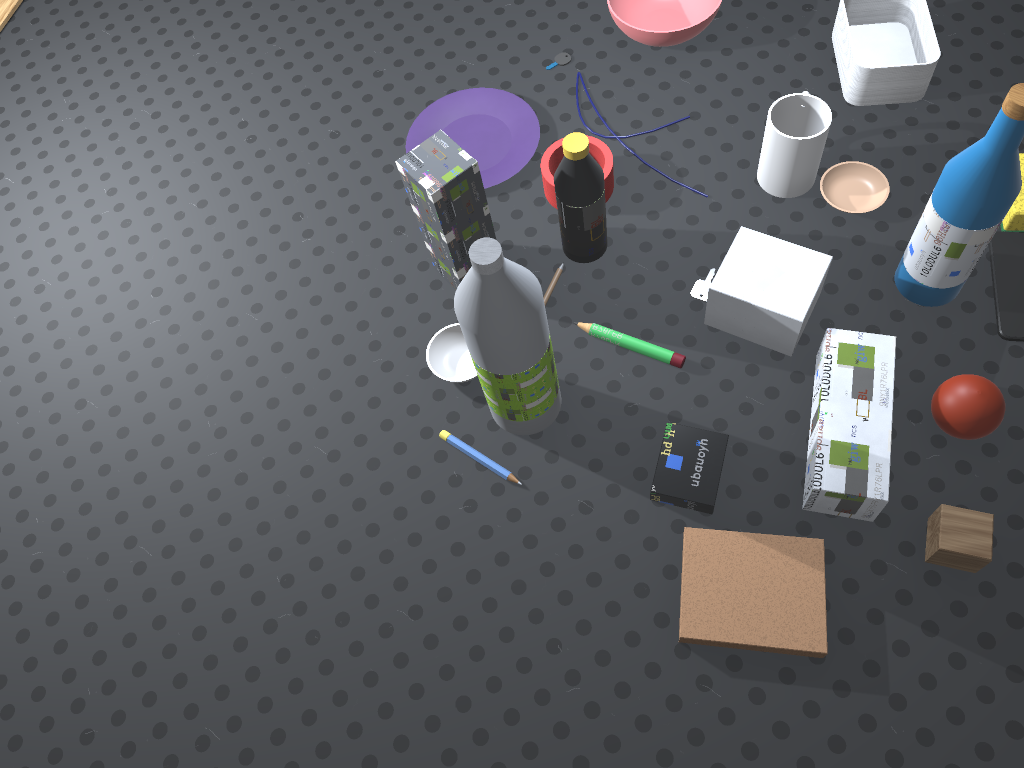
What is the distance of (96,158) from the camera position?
1328mm

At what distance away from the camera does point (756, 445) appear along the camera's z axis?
96.9 centimetres

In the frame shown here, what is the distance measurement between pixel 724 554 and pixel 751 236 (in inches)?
14.86

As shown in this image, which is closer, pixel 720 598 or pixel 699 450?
pixel 720 598

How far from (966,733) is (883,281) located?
0.518 m

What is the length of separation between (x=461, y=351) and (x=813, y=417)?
0.429 meters

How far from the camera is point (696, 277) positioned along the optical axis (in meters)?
1.083

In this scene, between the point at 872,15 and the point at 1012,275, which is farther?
the point at 872,15

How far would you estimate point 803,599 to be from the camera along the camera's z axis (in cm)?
86.0

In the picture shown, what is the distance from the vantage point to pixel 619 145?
1.200m

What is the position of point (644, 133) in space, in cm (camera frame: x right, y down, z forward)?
(18.8, -35.6, 120.2)

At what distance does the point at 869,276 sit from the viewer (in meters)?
1.050

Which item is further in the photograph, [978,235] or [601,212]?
[601,212]

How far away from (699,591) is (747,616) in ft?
0.173

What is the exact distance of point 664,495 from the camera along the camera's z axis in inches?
36.57

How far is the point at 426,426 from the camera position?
1036 mm

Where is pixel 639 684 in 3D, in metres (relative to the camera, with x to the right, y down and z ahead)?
(0.131, 0.309, 0.868)
